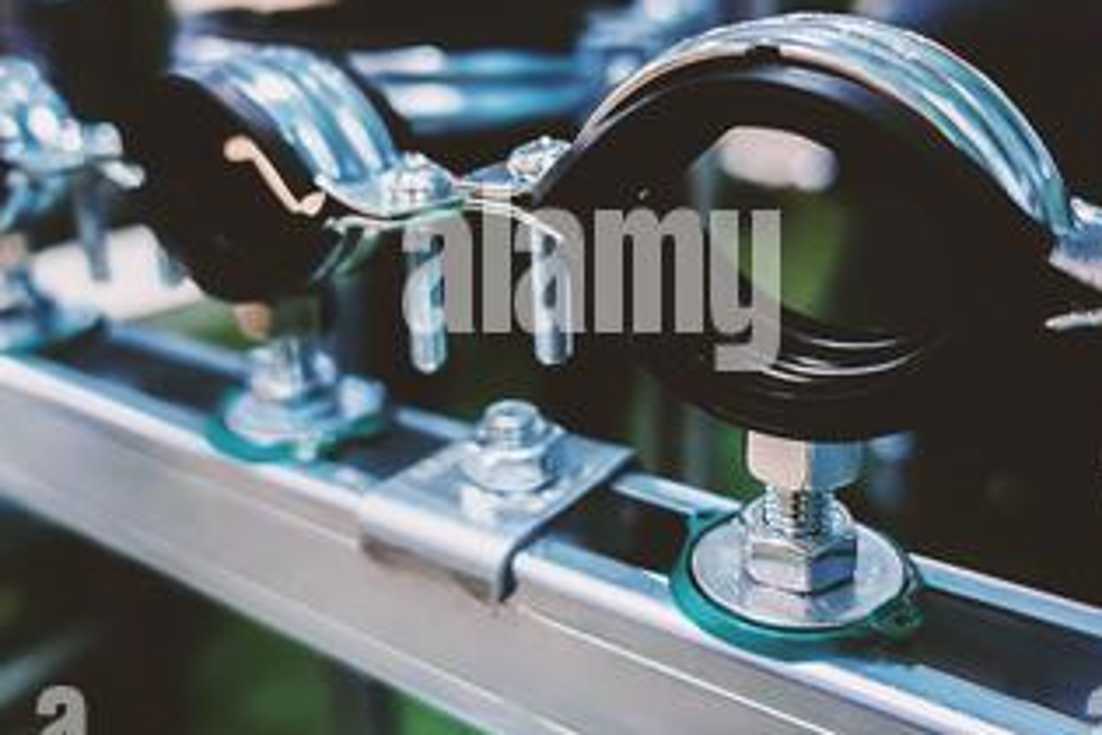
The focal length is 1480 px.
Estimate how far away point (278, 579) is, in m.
0.241
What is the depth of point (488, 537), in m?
0.208
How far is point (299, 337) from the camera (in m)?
0.242
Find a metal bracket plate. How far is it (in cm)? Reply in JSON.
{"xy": [477, 512], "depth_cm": 21.5}
